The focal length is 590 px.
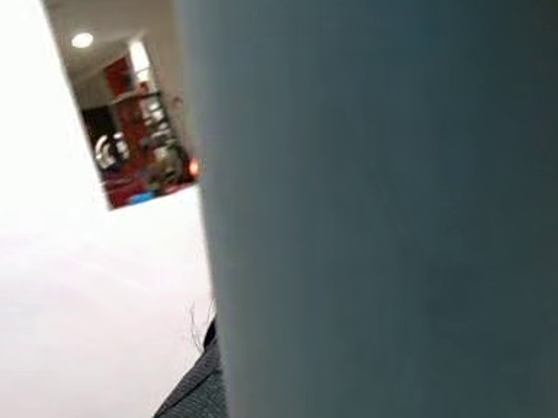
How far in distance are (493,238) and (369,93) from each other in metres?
0.014

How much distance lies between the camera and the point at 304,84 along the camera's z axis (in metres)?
0.043

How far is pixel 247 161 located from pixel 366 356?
19 mm

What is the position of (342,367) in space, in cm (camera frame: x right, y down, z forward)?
(0.6, 1.4, 5.0)

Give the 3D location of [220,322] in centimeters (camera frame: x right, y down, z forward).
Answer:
(-0.6, 1.2, 6.2)

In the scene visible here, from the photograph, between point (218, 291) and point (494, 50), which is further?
point (218, 291)

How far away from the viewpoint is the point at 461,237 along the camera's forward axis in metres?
0.042

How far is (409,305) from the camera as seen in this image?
0.045m

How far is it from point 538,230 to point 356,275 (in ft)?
0.047

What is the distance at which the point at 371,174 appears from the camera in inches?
1.68

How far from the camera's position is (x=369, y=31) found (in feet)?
0.130

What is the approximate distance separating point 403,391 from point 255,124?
25mm

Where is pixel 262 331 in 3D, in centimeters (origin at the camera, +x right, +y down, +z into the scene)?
(-0.1, 1.1, 5.5)

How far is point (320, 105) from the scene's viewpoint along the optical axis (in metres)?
0.043

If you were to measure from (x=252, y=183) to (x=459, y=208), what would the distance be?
18 mm

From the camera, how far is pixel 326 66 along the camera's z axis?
42 mm

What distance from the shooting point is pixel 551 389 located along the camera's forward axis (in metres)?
0.045

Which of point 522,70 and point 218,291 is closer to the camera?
point 522,70

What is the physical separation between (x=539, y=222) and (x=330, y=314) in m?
0.019

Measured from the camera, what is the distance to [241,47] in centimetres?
4.6
